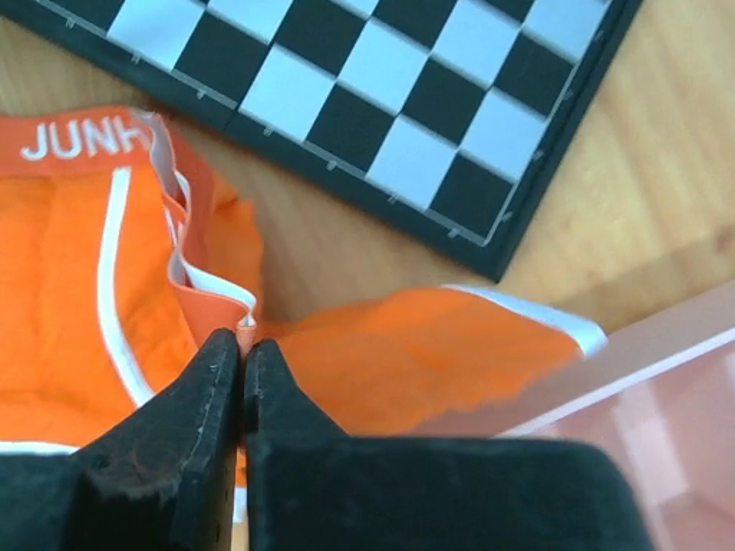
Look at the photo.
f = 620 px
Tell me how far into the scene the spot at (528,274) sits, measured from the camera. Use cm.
Estimated at 35.5 cm.
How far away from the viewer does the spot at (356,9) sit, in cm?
Roughly 30.9 cm from the viewpoint.
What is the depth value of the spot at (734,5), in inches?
15.1 in from the camera.
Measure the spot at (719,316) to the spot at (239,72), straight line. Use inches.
Approximately 10.0 in.
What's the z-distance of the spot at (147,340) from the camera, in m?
Maybe 0.294 m.
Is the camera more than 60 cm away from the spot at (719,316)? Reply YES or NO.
NO
